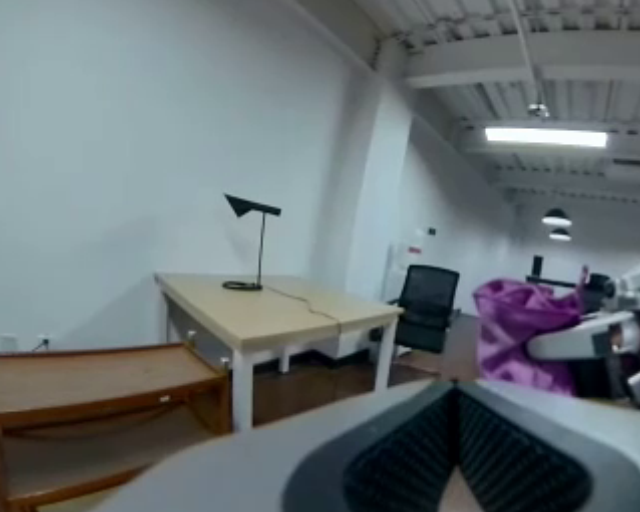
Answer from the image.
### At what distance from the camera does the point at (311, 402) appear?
About 1.93 m.

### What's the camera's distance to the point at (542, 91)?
About 2.09 m.

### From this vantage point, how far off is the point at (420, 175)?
About 3.15 m.

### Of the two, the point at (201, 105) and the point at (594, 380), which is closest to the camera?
The point at (594, 380).

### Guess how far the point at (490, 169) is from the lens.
About 4.21 m.

